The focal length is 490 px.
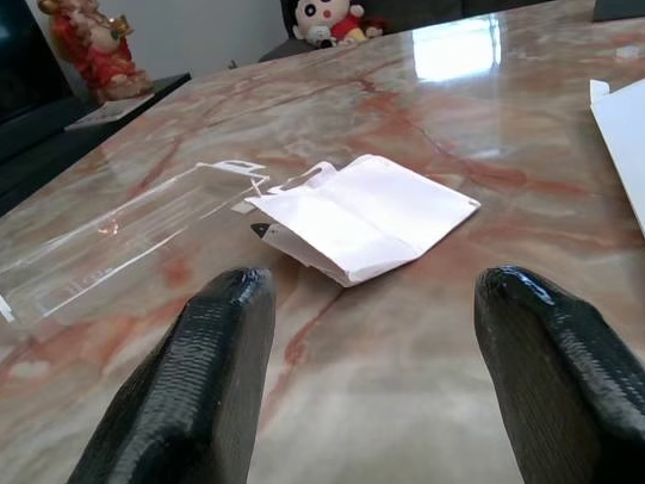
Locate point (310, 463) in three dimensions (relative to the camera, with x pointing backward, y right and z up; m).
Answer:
(-0.160, -0.004, -0.074)

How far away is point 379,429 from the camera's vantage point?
0.164 meters

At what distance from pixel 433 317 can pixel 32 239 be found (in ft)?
1.195

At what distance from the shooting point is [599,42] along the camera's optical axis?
0.487m

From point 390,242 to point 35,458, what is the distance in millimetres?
181

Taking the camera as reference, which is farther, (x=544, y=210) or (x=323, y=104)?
(x=323, y=104)

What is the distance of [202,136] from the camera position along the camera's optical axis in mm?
535

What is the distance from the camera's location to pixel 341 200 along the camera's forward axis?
0.928 feet

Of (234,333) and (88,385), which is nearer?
(234,333)

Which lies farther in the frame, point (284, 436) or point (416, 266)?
point (416, 266)

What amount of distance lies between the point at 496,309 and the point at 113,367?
204 millimetres

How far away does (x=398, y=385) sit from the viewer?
0.585ft

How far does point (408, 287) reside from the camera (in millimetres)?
224

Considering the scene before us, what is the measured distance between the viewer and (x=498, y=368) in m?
0.094

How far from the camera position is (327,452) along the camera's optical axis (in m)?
0.162

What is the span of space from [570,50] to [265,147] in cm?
32.8

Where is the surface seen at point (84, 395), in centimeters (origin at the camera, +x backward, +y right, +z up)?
(-22.4, -11.0, -7.1)
